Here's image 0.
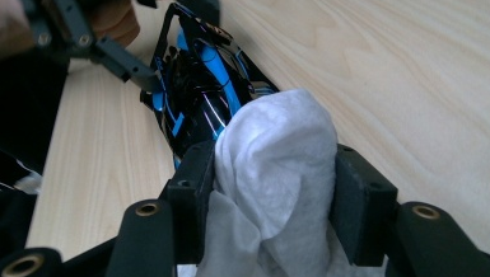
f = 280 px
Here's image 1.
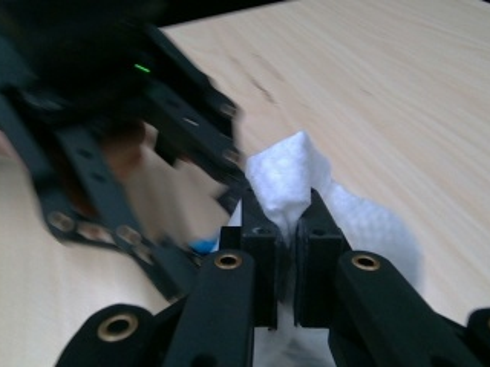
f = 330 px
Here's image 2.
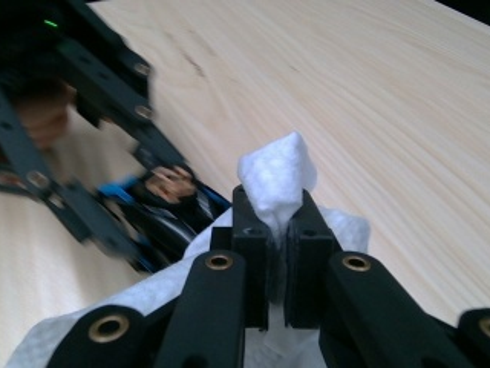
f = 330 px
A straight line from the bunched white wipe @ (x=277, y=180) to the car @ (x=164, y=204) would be 5.7 cm long.
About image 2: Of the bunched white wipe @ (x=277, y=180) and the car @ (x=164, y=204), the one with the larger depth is the car.
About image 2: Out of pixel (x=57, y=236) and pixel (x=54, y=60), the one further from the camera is pixel (x=57, y=236).
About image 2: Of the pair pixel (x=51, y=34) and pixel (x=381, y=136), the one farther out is pixel (x=381, y=136).
